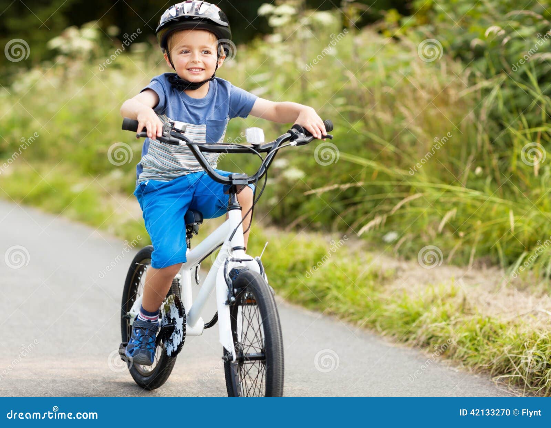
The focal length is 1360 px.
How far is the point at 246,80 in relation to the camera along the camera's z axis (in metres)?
16.7

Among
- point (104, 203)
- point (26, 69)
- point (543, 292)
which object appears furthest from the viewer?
point (26, 69)

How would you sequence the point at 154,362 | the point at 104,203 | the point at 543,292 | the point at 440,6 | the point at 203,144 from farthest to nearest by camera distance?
1. the point at 104,203
2. the point at 440,6
3. the point at 543,292
4. the point at 154,362
5. the point at 203,144

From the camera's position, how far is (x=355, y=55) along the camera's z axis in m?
13.9

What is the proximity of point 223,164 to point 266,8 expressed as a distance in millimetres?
1874

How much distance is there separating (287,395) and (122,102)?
571 inches

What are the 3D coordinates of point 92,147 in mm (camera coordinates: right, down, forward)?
(-2803, -1017, 20828)

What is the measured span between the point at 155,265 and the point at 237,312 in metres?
0.79

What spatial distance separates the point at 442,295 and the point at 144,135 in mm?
4441

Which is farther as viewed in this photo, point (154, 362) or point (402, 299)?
point (402, 299)

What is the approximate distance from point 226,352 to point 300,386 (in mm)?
1758

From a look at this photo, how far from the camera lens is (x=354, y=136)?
1336cm

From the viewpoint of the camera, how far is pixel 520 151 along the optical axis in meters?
11.0

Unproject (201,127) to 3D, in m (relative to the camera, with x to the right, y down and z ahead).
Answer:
(-0.34, -0.40, 6.27)

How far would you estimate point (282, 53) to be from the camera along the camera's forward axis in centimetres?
1602

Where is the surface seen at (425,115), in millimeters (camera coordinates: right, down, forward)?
(1385, -908, 12531)

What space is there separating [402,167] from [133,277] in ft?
18.0

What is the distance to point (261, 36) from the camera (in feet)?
121

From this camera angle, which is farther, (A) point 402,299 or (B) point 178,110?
(A) point 402,299

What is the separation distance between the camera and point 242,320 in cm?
556

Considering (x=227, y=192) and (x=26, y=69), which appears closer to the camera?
(x=227, y=192)

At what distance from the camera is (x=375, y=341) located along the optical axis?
29.5ft
